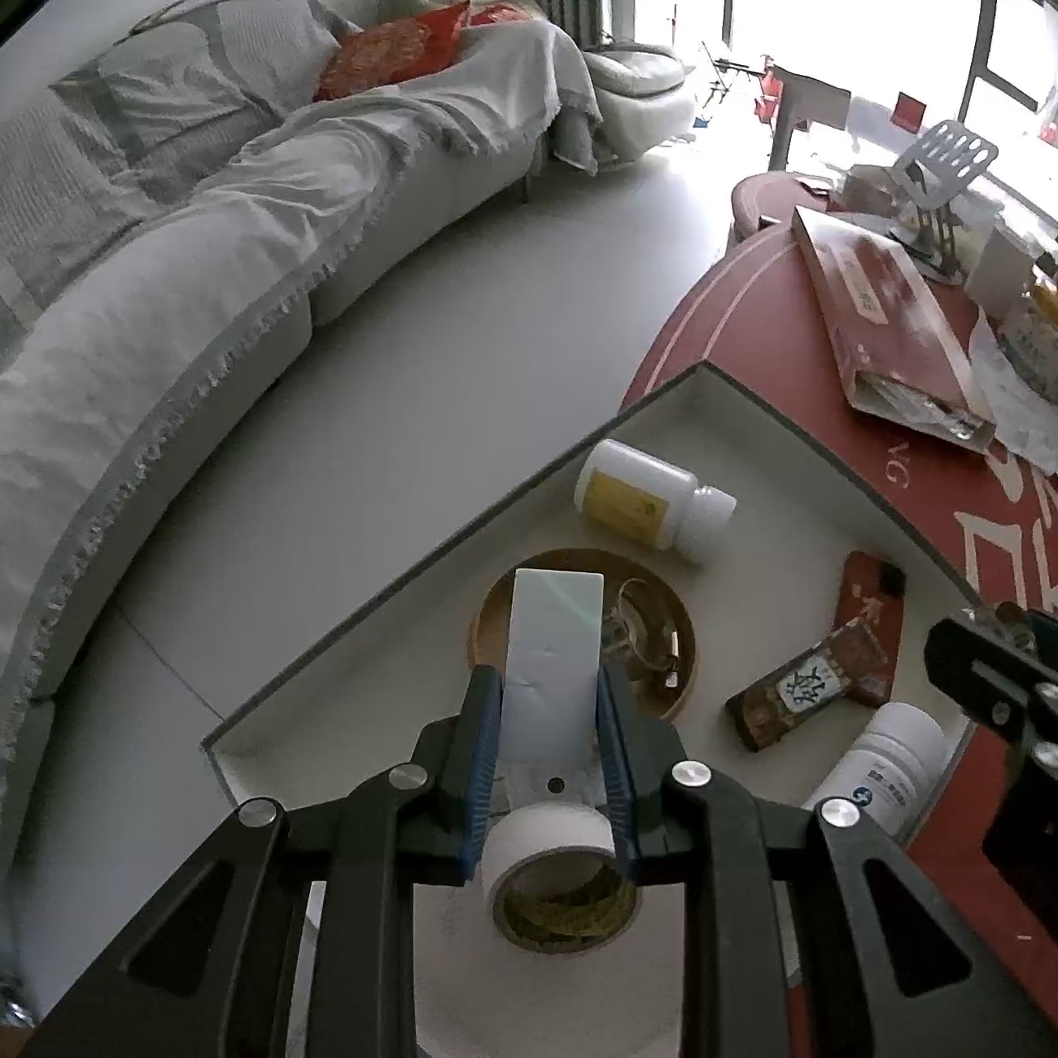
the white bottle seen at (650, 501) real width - 3.4 cm
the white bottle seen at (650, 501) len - 6.1 cm
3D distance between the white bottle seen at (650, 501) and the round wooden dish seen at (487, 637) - 8.1 cm
